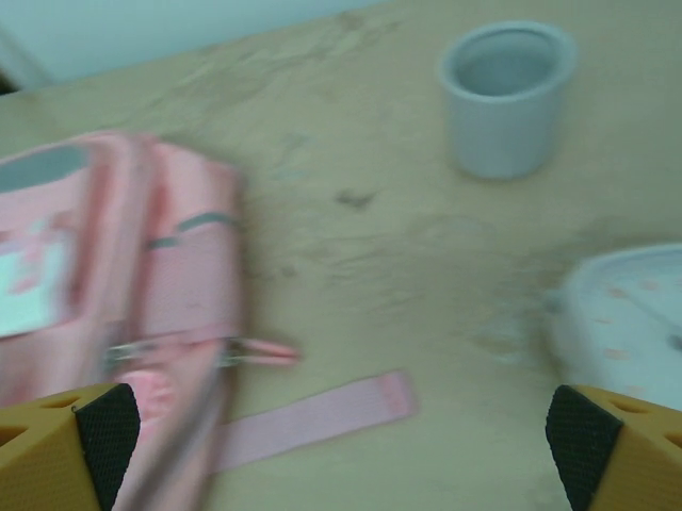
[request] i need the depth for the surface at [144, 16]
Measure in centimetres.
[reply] From where the picture was taken, the surface at [144, 16] is about 52.0 centimetres away.
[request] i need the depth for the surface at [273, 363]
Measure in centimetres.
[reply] From where the picture was taken, the surface at [273, 363] is about 26.8 centimetres away.
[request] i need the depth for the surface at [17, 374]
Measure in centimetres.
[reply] From where the picture was taken, the surface at [17, 374] is about 21.8 centimetres away.
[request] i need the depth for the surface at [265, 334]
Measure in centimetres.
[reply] From where the picture was taken, the surface at [265, 334] is about 28.0 centimetres away.
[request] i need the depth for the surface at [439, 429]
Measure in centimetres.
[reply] From where the picture was taken, the surface at [439, 429] is about 22.2 centimetres away.
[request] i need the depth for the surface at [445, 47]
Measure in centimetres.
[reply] From where the picture was taken, the surface at [445, 47] is about 37.9 centimetres away.
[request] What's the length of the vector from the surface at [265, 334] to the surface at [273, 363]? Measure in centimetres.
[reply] The straight-line distance between the surface at [265, 334] and the surface at [273, 363] is 2.1 centimetres.
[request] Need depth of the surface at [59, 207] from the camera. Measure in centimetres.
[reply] From the viewpoint of this photo, the surface at [59, 207] is 30.0 centimetres away.
